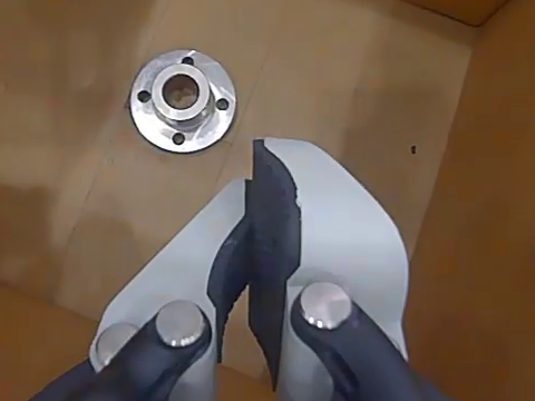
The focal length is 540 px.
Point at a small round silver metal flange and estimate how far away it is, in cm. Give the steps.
Location: (181, 101)
Opposite edges: (131, 115), (235, 89)
Size in pixels = sqrt((235 - 131)^2 + (115 - 89)^2) = 107 px
Physical size ≈ 5.6 cm
Depth = focal length * physical size / size in pixels = 540 * 5.6 / 107 = 28.3 cm
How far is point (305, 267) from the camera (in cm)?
9.7
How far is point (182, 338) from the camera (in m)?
0.08
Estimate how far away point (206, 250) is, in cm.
10.6
